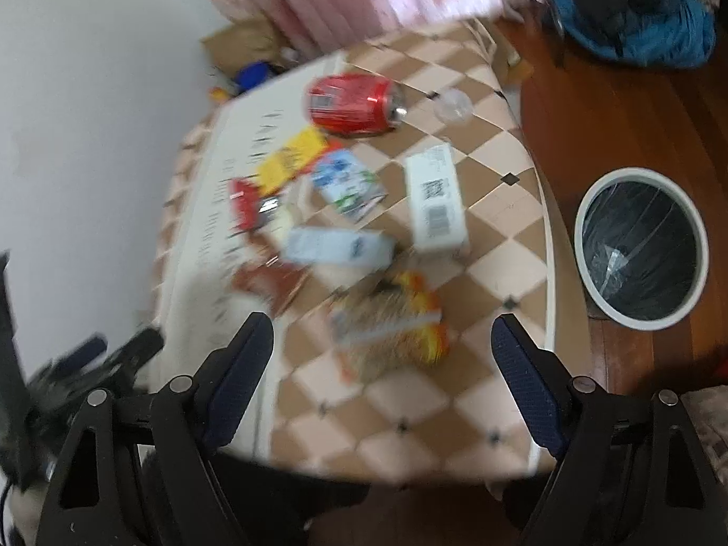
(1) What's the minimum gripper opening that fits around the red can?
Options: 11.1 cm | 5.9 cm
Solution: 11.1 cm
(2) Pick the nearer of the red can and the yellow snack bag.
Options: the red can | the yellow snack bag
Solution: the yellow snack bag
